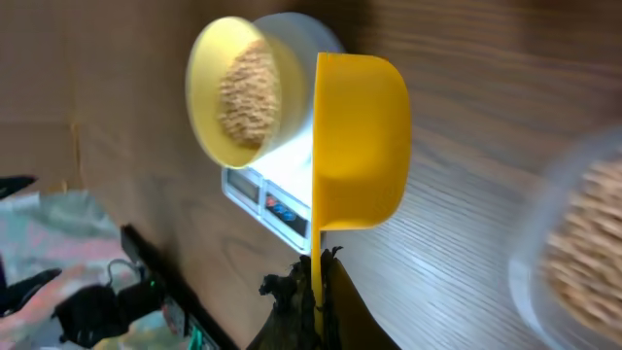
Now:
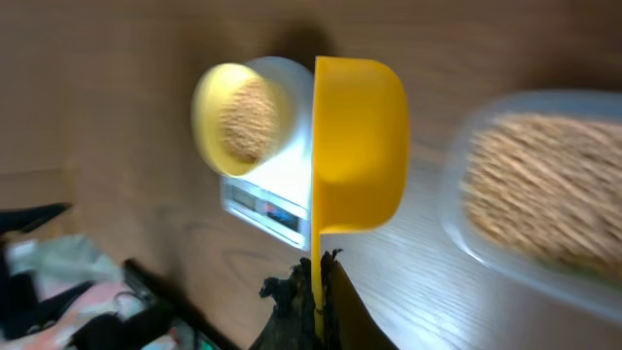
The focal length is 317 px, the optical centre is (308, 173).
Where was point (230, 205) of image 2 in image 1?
[230, 191]
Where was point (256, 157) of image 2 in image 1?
[258, 144]
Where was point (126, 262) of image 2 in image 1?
[124, 227]
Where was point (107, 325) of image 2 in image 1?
[97, 295]
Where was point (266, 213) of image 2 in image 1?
[268, 207]
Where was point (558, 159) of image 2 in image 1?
out of view
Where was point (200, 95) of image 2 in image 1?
[195, 58]
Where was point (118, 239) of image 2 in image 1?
[118, 202]
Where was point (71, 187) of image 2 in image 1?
[76, 140]
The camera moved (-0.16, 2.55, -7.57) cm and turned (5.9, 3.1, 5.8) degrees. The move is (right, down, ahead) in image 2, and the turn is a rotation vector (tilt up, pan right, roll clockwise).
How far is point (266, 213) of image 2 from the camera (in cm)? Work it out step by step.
In image 1: (268, 207)
Lens distortion: small
Corrected for the turn = (268, 207) rotated by (-5.9, -3.1, -5.8) degrees = (255, 246)
Disparity in y = 246 − 213 = 33 px
Pixels from centre = 246 − 173 = 73 px
Depth = (focal length × move down − pixels from centre × move ahead) ÷ disparity = (317 × 2.55 − 73 × (-7.57)) ÷ 33 = (808.35 − (-552.61)) ÷ 33 = 1360.96 ÷ 33 = 41.2 cm
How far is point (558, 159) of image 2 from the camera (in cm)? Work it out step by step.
In image 1: out of view, so can't triangulate
Estimated depth ≈ 19.6 cm
